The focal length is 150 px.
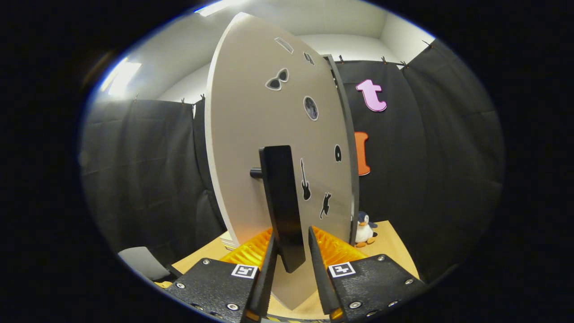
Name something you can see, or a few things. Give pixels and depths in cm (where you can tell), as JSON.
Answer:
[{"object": "small penguin toy", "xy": [365, 229], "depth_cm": 64.6}, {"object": "wooden table", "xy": [396, 244], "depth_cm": 51.2}, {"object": "long black door handle", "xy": [280, 188]}]

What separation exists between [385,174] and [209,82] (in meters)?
1.006

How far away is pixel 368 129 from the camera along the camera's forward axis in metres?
0.823

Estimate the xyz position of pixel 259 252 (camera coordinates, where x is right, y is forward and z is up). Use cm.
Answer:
(-2.4, 9.5, -7.6)

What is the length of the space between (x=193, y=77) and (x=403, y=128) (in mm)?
2418

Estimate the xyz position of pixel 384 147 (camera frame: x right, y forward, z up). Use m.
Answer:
(0.605, 0.801, 0.144)

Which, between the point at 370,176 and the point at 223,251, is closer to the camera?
the point at 223,251

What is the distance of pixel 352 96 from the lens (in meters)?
0.825

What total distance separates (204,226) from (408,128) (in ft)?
5.992

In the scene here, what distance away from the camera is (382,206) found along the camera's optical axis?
83.1 centimetres

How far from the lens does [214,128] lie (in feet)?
0.341

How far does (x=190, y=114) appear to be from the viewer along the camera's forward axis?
104.2 centimetres

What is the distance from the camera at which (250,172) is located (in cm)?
13.1

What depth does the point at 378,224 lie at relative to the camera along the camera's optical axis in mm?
818

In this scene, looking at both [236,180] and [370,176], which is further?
[370,176]

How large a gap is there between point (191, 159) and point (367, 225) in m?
1.385

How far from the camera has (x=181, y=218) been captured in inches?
35.64

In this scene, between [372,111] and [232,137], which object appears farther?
[372,111]
